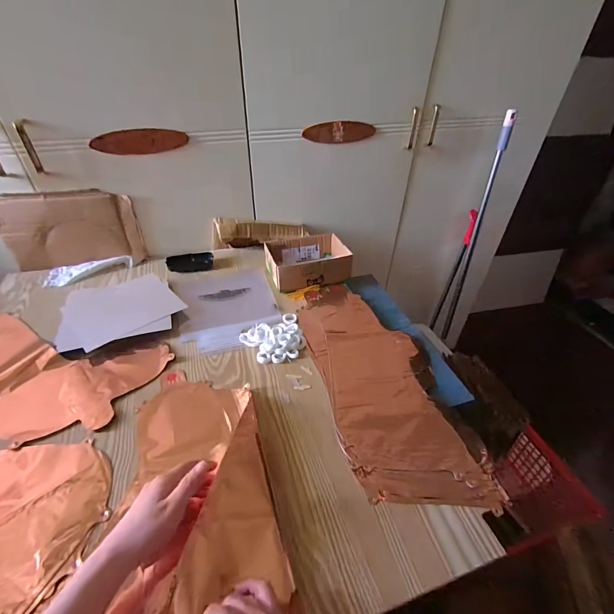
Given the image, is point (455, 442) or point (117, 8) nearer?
point (455, 442)

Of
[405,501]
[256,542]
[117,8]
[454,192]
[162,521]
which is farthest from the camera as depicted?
[454,192]

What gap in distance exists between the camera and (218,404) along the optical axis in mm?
526

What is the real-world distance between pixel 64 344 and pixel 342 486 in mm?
538

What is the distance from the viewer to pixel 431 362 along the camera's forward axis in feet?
2.035

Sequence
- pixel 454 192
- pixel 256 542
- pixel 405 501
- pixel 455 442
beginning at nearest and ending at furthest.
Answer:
1. pixel 256 542
2. pixel 405 501
3. pixel 455 442
4. pixel 454 192

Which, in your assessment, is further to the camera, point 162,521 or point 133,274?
point 133,274

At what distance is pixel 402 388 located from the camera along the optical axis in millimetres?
550

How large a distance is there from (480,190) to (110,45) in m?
1.016

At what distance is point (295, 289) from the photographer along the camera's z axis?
75.1cm

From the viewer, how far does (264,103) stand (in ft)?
2.498

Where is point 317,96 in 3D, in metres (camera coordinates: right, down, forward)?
(0.026, -0.502, 0.780)

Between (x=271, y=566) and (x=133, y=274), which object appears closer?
(x=271, y=566)

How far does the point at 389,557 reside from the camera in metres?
0.375

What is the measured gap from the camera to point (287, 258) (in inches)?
32.39

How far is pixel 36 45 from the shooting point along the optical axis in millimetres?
597

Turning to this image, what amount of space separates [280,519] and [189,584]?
112 mm

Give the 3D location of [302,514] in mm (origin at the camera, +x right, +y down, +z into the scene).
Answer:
(-5, 257, 406)

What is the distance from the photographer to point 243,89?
73.3 cm

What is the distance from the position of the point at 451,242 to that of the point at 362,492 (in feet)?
3.189

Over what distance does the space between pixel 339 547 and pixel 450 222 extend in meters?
1.037

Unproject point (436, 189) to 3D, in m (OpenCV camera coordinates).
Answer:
(0.423, -0.384, 1.069)

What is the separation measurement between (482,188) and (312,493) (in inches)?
39.88
